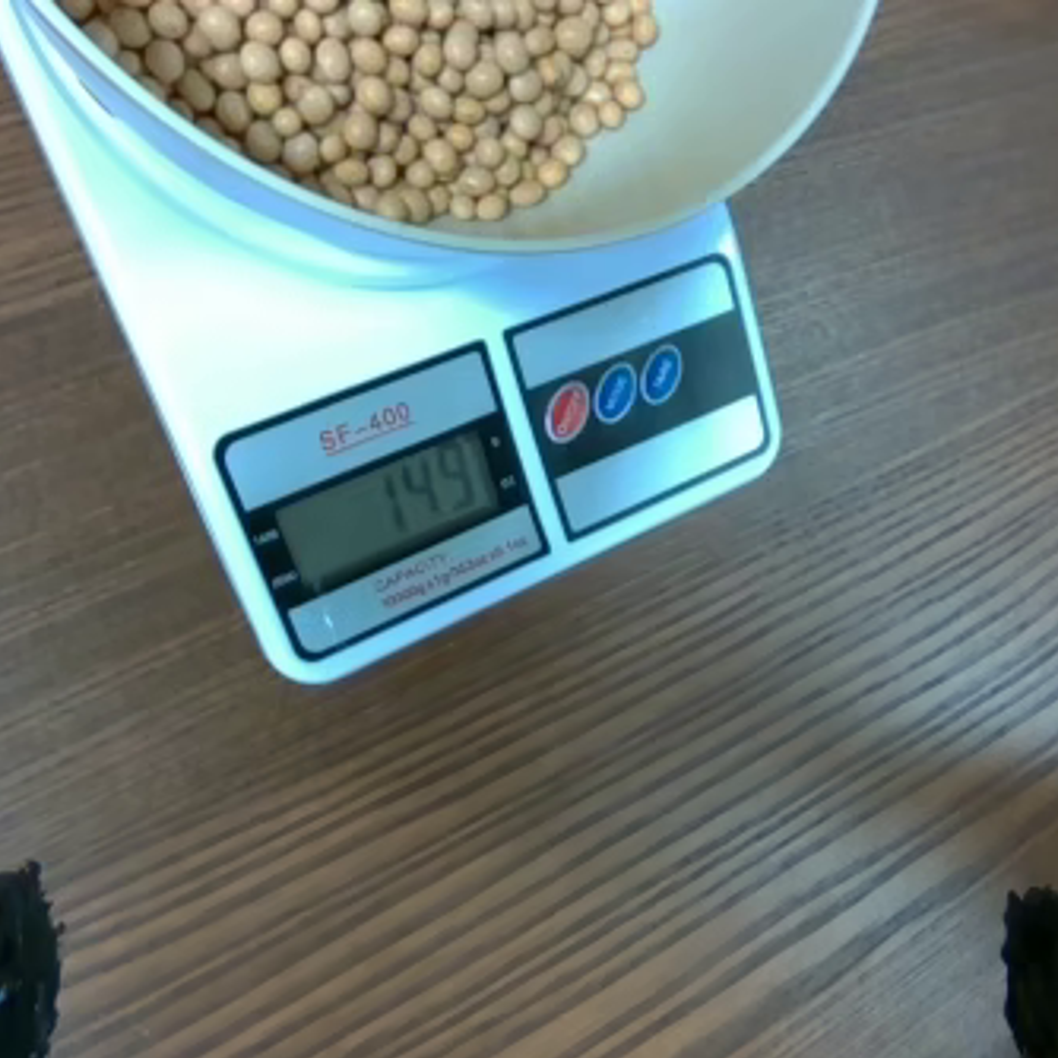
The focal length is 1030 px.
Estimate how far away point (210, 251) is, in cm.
21.4
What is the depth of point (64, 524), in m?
0.229
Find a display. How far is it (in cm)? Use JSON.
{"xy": [359, 524], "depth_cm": 23.8}
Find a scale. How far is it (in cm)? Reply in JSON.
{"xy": [445, 422], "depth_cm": 24.3}
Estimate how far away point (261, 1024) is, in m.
0.254
